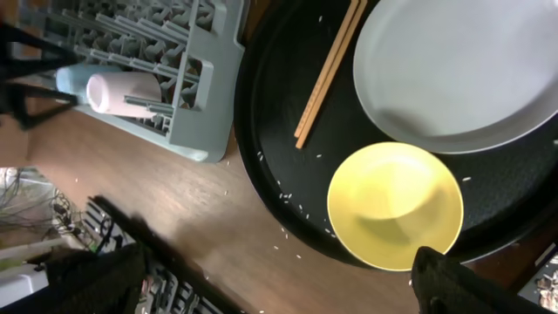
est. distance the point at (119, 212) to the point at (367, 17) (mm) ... 546
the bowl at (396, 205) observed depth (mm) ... 305
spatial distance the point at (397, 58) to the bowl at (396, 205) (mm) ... 161
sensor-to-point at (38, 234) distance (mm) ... 2064
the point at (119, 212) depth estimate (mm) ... 554
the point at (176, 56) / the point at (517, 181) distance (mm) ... 473
